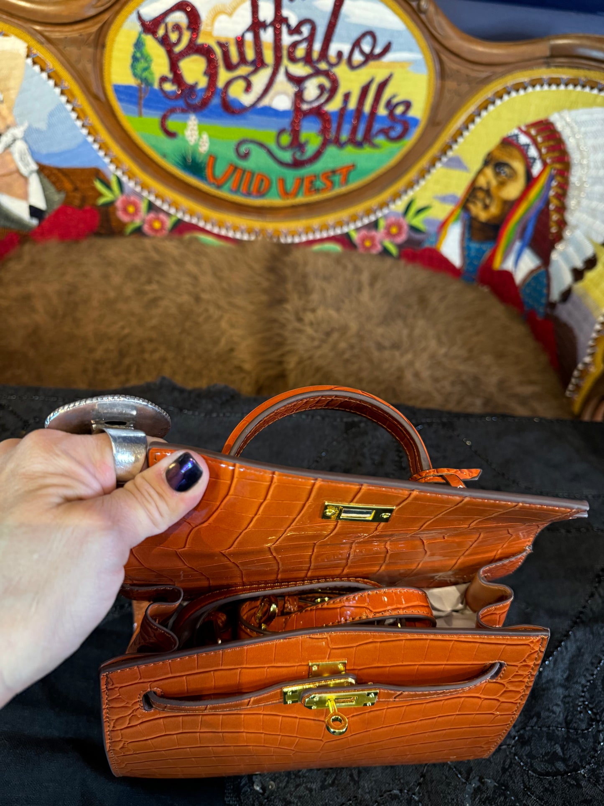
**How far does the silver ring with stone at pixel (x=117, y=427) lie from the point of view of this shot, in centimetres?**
26.0 centimetres

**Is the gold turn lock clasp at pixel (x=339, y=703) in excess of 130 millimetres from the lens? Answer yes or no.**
yes

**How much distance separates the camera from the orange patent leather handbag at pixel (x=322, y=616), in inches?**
12.0 inches

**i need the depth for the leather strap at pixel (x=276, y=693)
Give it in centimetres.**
28.8 centimetres

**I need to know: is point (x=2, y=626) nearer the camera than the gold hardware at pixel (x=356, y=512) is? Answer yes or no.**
yes

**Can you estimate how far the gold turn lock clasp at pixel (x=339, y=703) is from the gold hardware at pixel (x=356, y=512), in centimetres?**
8.7 centimetres

